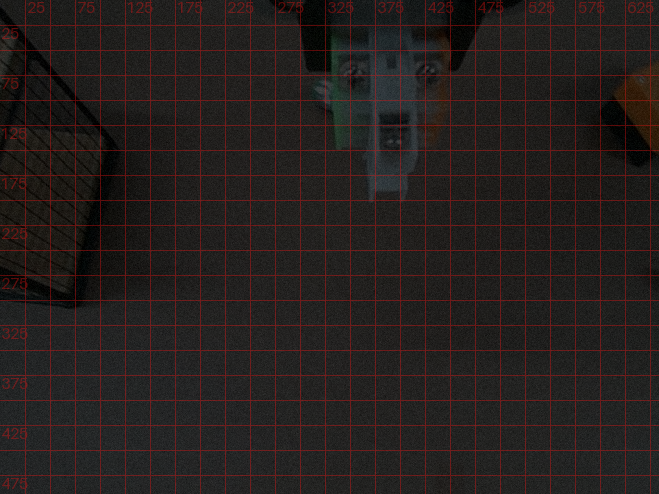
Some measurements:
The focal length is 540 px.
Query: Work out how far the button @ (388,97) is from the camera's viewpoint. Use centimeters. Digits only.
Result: 13.0
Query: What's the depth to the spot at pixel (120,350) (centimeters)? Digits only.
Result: 45.9
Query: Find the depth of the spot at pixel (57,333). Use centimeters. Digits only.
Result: 46.3
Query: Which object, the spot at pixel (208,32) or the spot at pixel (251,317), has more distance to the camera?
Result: spot at pixel (208,32)
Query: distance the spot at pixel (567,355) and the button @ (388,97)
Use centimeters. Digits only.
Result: 39.9
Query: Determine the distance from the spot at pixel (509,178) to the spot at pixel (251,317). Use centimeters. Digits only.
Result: 27.4
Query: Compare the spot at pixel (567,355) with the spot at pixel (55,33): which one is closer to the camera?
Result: spot at pixel (567,355)
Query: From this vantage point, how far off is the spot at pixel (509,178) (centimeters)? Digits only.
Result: 50.2
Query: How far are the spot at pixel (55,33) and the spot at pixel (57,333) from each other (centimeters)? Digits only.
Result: 31.0
